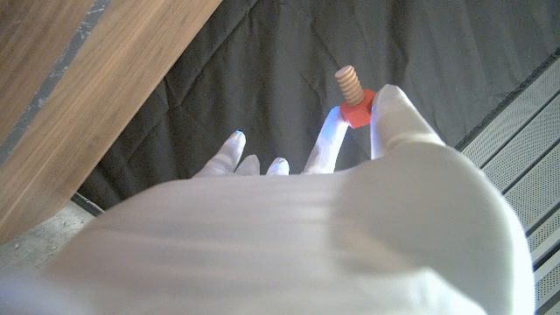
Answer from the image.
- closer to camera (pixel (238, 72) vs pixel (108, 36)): pixel (108, 36)
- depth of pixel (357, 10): 52.6 centimetres
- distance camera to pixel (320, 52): 53.6 centimetres
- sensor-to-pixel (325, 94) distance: 56.8 centimetres
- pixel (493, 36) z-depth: 60.7 centimetres
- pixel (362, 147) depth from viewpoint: 63.7 centimetres
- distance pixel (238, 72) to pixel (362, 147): 43.4 centimetres
